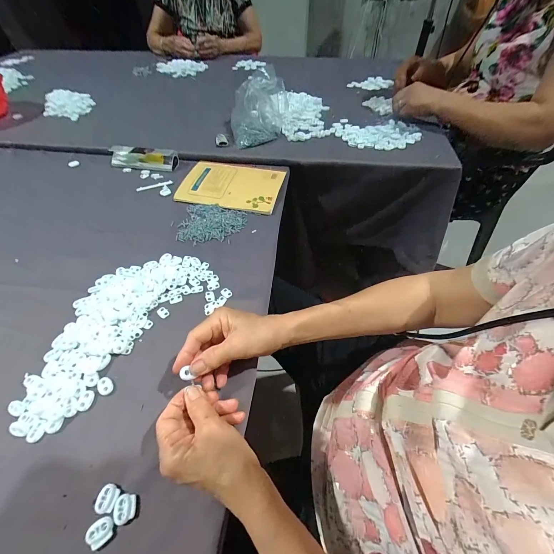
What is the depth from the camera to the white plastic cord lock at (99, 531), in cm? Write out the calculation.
Opposite edges: (87, 544), (112, 520)
Physical size across the view ~ 3.2 cm
Apparent size = sqrt((112 - 87)**2 + (544 - 520)**2) = 35 px
Focal length ~ 270 px
Distance = focal length * physical size / apparent size = 270 * 3.2 / 35 = 24.7 cm
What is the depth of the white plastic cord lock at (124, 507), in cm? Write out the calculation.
Opposite edges: (124, 493), (124, 525)
Physical size across the view ~ 3.0 cm
Apparent size = 525 - 493 = 32 px
Distance = focal length * physical size / apparent size = 270 * 3.0 / 32 = 25.3 cm
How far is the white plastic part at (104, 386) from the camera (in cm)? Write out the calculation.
Opposite edges: (105, 377), (105, 396)
Physical size across the view ~ 2.3 cm
Apparent size = 396 - 377 = 19 px
Distance = focal length * physical size / apparent size = 270 * 2.3 / 19 = 32.7 cm
